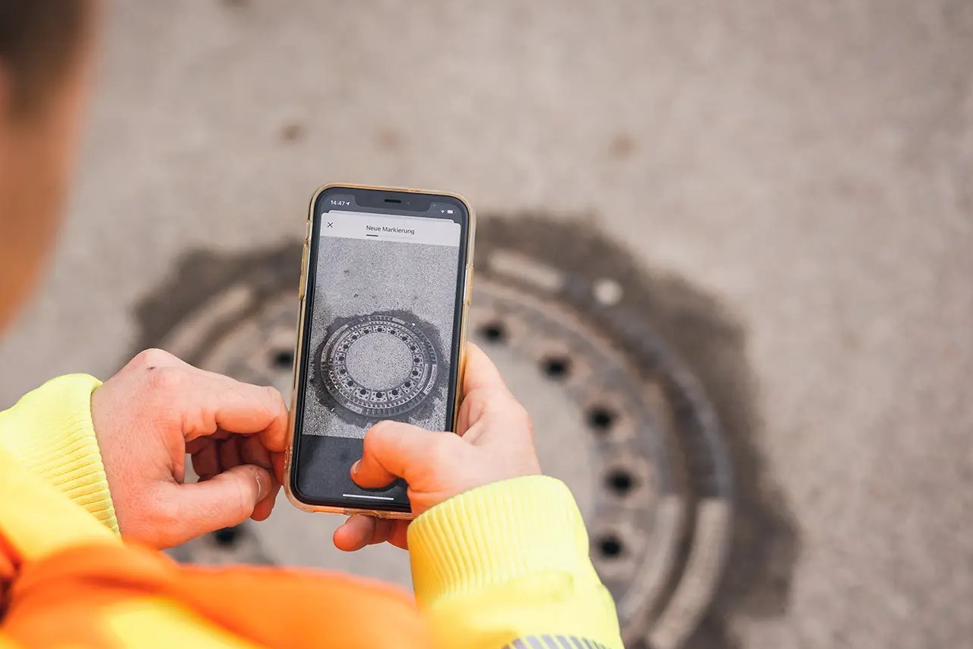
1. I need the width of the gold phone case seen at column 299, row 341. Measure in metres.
0.076 m or so.
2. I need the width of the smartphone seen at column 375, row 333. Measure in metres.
0.073 m or so.
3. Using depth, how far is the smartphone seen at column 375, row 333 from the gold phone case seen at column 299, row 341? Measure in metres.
It's about 0.034 m.
